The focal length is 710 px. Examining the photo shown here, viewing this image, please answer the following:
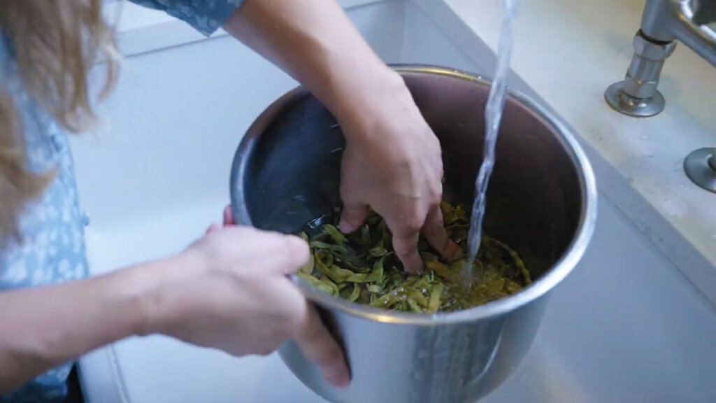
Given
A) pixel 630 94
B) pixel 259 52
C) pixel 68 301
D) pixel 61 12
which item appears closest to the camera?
pixel 68 301

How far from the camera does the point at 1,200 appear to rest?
426 mm

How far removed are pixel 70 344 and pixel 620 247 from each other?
486 millimetres

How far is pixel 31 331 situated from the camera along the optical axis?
1.12ft

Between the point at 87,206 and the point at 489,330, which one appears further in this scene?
the point at 87,206

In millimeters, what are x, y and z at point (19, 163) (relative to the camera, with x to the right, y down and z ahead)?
(-210, -24, 438)

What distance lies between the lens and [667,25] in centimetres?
56

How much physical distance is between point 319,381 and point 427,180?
0.16 meters

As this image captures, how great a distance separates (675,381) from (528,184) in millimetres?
241

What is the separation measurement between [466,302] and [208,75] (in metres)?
0.45

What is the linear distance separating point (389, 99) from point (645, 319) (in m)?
0.34

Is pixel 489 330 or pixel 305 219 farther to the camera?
pixel 305 219

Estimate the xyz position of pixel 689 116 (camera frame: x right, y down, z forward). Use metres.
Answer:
(0.31, -0.08, 0.66)

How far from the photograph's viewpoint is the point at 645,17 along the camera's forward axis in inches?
22.8

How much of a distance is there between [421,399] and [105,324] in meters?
0.21

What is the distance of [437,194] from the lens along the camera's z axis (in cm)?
52

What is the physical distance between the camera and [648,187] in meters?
0.59

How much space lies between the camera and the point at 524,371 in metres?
0.78

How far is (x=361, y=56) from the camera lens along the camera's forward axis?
1.63ft

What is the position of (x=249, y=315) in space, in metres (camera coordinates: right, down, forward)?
(-0.06, 0.06, 0.38)

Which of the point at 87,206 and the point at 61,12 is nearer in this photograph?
the point at 61,12

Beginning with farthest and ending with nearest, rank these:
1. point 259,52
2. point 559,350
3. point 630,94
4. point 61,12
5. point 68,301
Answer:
point 559,350
point 630,94
point 259,52
point 61,12
point 68,301

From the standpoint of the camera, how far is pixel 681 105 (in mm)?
669
